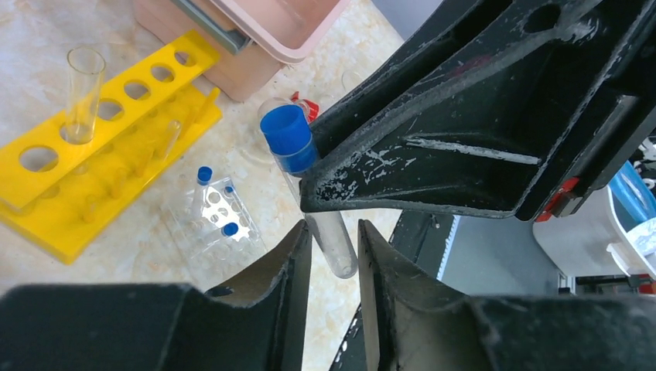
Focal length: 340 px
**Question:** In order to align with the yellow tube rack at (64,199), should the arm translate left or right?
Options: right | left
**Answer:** left

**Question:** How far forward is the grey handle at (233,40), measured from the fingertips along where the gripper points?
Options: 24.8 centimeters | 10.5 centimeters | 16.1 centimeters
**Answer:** 24.8 centimeters

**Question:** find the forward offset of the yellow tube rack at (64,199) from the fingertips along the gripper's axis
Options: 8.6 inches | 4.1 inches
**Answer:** 4.1 inches

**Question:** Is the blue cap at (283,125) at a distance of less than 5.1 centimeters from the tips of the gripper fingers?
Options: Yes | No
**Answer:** No

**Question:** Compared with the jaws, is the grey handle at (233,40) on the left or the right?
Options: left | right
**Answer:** left

